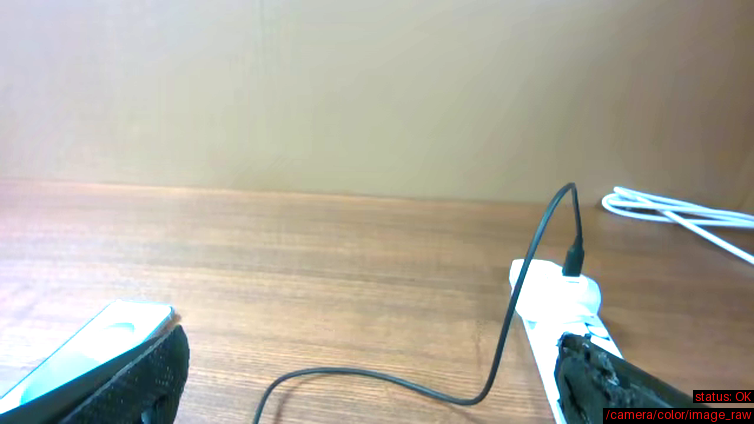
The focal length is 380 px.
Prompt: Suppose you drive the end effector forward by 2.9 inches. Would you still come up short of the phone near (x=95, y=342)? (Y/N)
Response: Y

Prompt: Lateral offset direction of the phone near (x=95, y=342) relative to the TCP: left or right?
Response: Left

